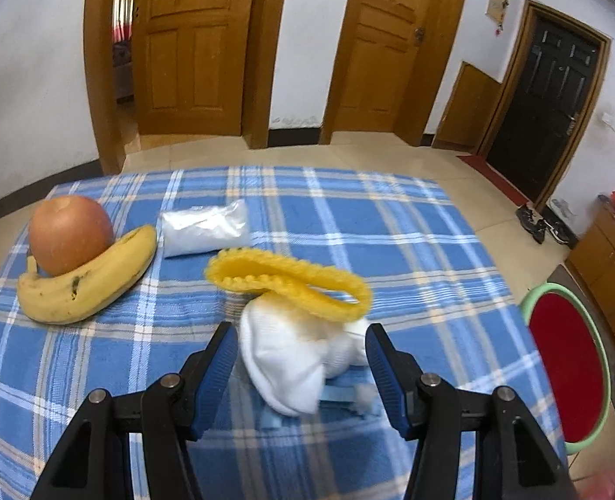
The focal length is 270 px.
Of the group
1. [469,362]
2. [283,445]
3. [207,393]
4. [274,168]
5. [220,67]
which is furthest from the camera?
[220,67]

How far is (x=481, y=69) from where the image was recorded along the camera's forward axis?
159.1cm

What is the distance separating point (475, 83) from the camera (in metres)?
1.665

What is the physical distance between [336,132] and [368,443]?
2024mm

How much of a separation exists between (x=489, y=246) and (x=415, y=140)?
46.23 inches

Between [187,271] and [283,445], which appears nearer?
[283,445]

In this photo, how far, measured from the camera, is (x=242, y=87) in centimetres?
135.9

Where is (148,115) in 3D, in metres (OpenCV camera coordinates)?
(-1.066, -0.922, 1.413)

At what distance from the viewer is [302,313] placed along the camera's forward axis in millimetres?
127

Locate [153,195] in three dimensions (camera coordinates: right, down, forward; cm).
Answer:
(-15.8, -5.7, 24.1)

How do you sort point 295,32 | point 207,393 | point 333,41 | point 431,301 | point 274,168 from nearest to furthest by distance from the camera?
point 207,393 → point 431,301 → point 274,168 → point 295,32 → point 333,41

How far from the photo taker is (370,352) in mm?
105

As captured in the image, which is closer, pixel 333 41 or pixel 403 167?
pixel 333 41

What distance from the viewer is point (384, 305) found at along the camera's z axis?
19.2 centimetres

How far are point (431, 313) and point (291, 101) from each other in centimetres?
149.2

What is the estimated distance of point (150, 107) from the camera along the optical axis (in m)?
1.379

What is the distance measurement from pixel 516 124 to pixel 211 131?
9.098 feet

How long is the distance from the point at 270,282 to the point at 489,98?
9.451 feet

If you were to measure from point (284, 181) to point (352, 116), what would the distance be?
1.874 meters

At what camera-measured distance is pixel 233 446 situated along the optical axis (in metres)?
0.111

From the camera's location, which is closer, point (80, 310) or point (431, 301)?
point (80, 310)

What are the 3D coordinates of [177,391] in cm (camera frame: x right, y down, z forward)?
(-3.9, 4.3, 6.6)

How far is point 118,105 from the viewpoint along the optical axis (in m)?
1.908
